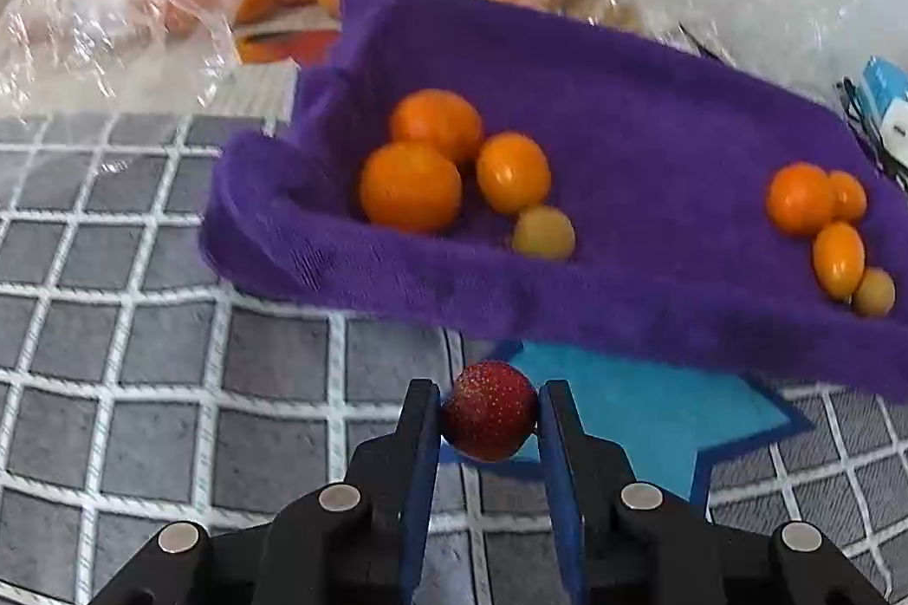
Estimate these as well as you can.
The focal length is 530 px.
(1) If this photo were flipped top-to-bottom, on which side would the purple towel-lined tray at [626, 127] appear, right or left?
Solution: right
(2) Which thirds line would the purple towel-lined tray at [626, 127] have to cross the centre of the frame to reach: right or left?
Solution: left
